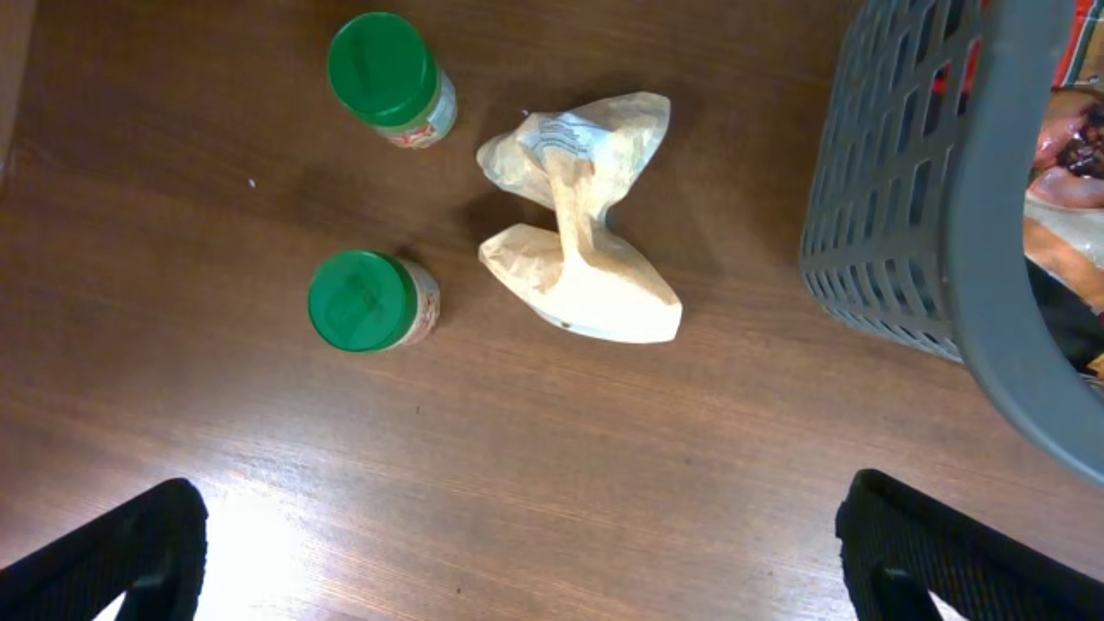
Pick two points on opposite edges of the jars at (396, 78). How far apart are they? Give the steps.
Physical span ≈ 6.5 cm
Opposite edges: (349, 110), (434, 54)
Span in the image = √((434 − 349)² + (110 − 54)²) = 102 px
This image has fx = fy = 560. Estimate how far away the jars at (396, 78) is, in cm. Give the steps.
Depth = focal length × physical span / span in the image = 560 × 6.5 / 102 = 35.7 cm
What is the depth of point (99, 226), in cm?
46.1
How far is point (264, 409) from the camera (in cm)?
44.8
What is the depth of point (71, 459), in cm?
46.3
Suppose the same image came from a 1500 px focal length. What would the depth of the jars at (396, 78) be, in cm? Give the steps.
Depth = focal length × physical span / span in the image = 1500 × 6.5 / 102 = 95.6 cm
